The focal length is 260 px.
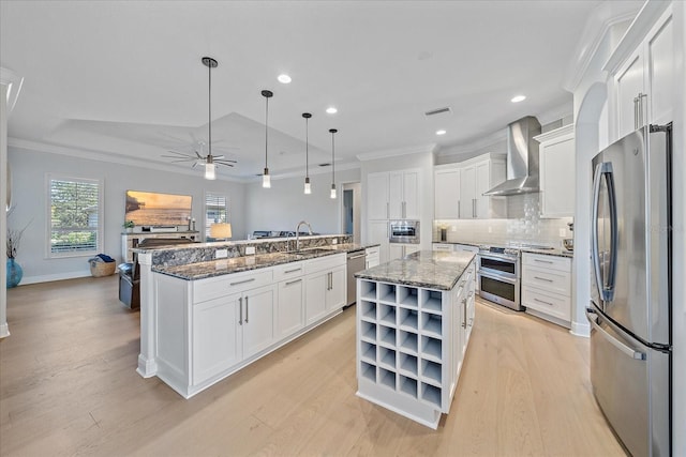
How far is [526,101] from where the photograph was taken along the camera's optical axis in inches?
133

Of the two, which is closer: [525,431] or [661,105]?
[661,105]

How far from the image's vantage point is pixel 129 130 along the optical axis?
499 centimetres

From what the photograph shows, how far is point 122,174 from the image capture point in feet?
20.9

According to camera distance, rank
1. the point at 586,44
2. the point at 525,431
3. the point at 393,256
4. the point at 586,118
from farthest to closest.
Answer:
the point at 393,256 > the point at 586,118 > the point at 586,44 > the point at 525,431

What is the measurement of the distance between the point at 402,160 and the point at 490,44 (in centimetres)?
329

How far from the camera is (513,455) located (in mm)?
1409

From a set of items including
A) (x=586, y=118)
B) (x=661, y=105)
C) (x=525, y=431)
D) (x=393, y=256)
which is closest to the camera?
(x=661, y=105)

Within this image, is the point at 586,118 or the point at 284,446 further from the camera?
the point at 586,118

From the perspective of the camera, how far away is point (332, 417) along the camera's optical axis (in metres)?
1.69

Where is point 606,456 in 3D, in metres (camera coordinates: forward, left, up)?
(1.41, -1.40, -1.22)

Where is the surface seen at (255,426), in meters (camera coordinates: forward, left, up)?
(1.62, 0.54, -1.22)

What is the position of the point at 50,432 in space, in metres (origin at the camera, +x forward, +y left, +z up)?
(1.56, 1.72, -1.21)

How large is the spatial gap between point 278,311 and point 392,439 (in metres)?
1.40

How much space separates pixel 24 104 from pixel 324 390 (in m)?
5.15

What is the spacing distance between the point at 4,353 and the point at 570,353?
17.4 feet

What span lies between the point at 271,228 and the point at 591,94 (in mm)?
7976

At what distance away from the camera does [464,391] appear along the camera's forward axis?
194cm

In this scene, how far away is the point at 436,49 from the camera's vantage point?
233cm

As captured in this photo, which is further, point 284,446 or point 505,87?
point 505,87

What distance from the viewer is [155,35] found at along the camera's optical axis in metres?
2.12

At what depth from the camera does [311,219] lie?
7.89m

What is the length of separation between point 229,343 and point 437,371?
1.55 m
